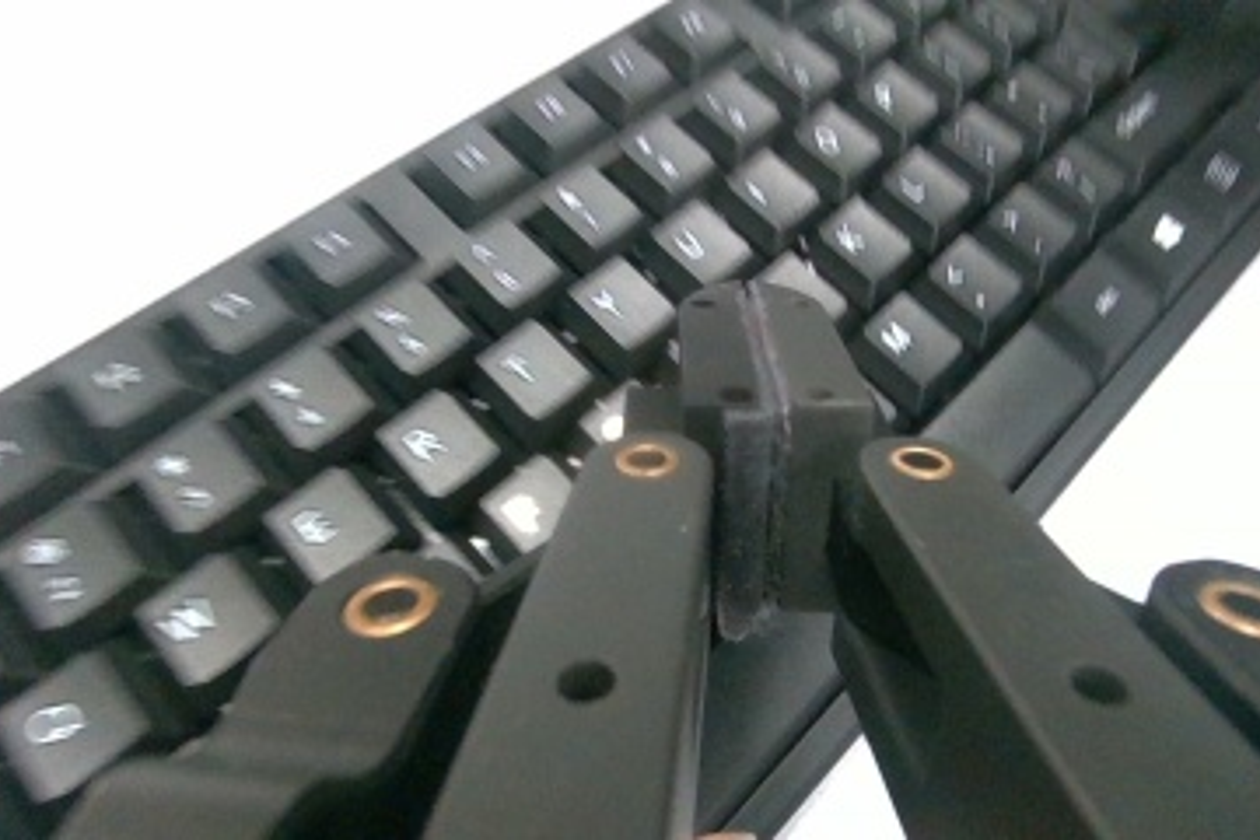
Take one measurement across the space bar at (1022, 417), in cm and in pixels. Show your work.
Real size ≈ 1.6 cm
Endpoints: (977, 378), (1049, 440)
Size in pixels = √((1049 − 977)² + (440 − 378)²) = 95 px
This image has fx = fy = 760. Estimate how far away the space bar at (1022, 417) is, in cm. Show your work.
Depth = focal length × real size ÷ size in pixels = 760 × 1.6 ÷ 95 = 12.8 cm
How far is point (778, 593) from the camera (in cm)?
9.2
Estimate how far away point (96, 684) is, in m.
0.098
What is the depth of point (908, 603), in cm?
6.8
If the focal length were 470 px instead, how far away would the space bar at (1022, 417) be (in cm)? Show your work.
Depth = focal length × real size ÷ size in pixels = 470 × 1.6 ÷ 95 = 7.9 cm
